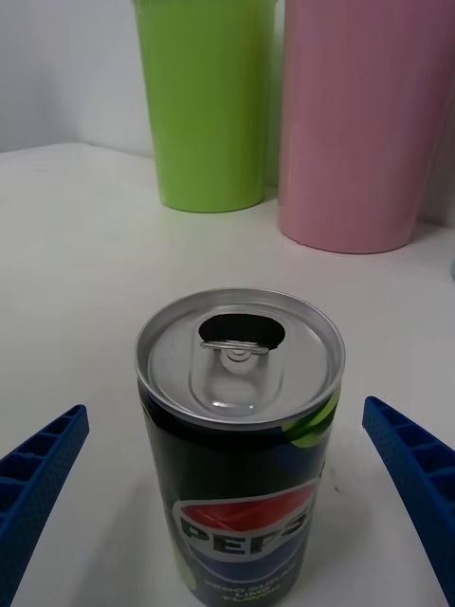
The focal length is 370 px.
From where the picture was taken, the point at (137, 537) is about 151 millimeters away.
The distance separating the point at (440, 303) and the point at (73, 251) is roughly 343 millimeters.
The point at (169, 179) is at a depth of 468 millimeters.
